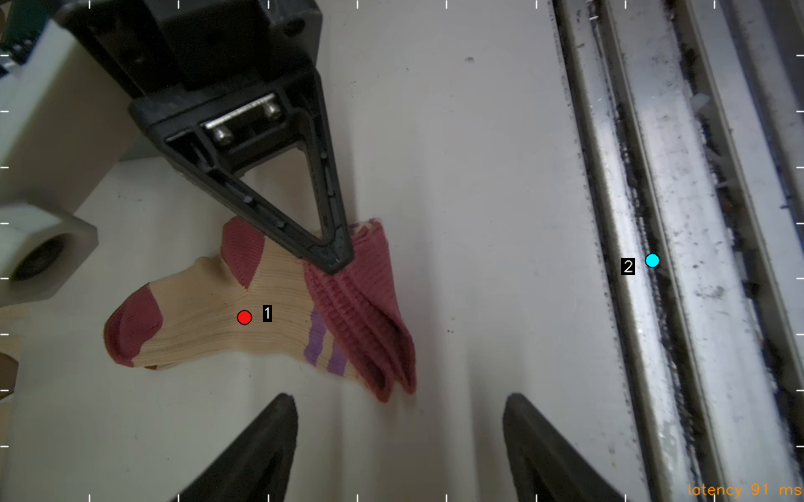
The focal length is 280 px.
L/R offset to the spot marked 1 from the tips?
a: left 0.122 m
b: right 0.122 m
a
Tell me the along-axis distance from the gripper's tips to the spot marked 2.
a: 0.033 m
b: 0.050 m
b
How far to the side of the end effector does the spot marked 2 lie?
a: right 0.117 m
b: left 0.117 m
a
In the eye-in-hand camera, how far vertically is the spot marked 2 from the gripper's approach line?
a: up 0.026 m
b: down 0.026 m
a
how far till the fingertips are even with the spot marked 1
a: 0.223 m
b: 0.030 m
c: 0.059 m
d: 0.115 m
d
